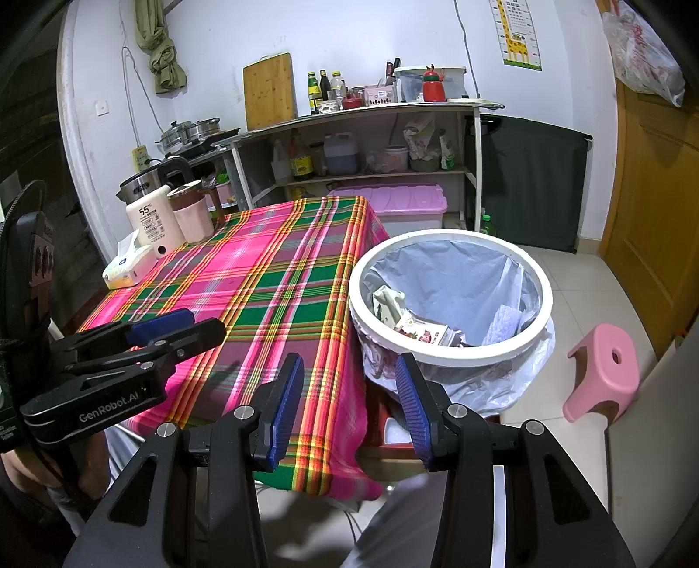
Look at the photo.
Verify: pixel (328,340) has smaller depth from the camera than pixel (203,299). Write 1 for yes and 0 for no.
1
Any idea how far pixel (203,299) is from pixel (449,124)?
Roughly 130 cm
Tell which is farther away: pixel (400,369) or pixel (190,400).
Pixel (190,400)
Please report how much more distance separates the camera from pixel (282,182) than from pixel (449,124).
Roughly 25 cm
